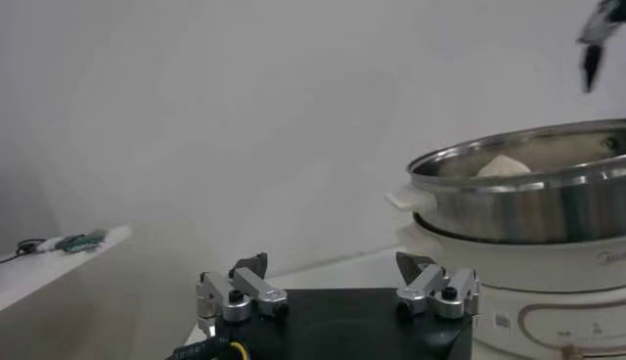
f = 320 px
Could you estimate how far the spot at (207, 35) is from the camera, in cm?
Depth: 65.1 cm.
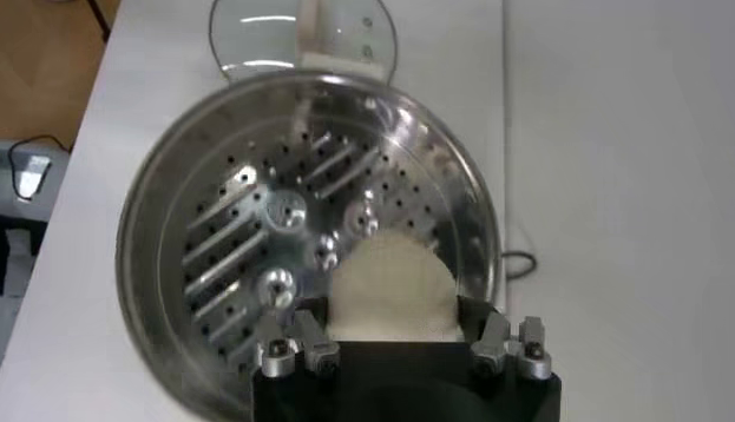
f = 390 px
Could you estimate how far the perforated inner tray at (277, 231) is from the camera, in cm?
Depth: 37.1 cm.
